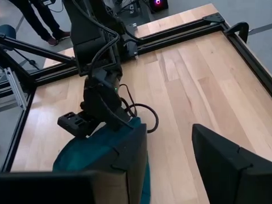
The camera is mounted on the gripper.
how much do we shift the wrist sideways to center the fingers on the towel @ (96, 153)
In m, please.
left 0.157 m
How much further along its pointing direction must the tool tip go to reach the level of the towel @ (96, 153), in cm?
approx. 28.9 cm
